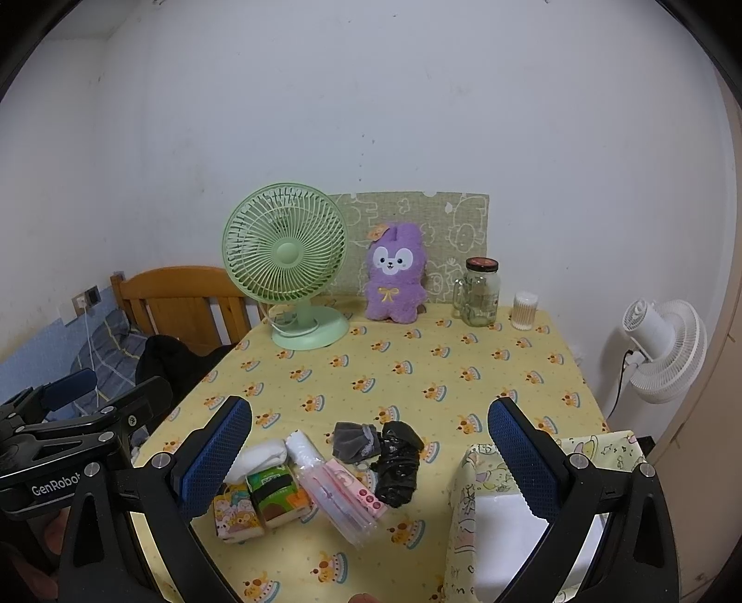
Edge to edge, the grey sock seen at (355, 441) spans 5.7 cm.
Between the grey sock seen at (355, 441) and the cotton swab container seen at (524, 311), the one that lies farther from the camera is the cotton swab container.
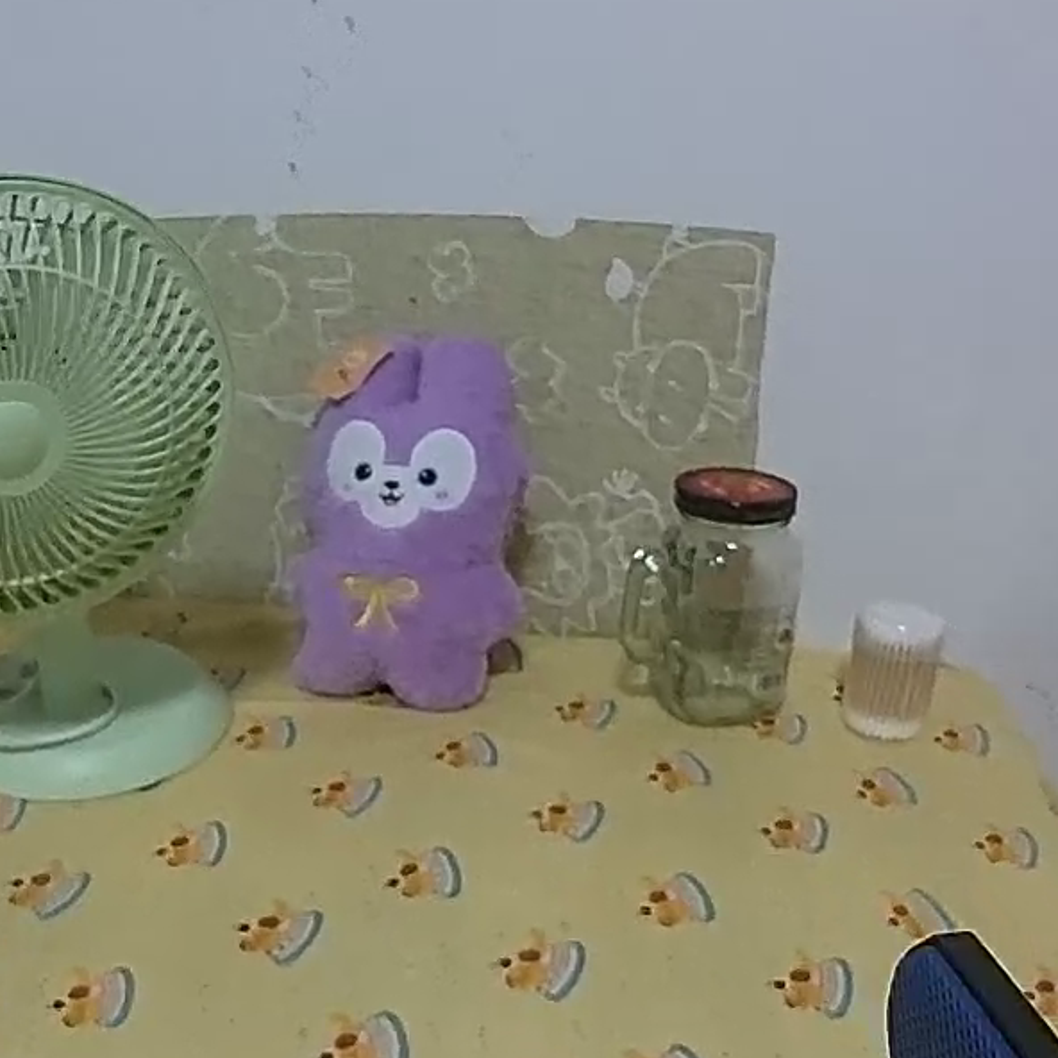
Edge to edge, the purple plush seen at (411, 529) spans 12.7 cm.
Between the purple plush seen at (411, 529) and the tabletop seen at (370, 1012), the one that lies farther from the camera is the purple plush.
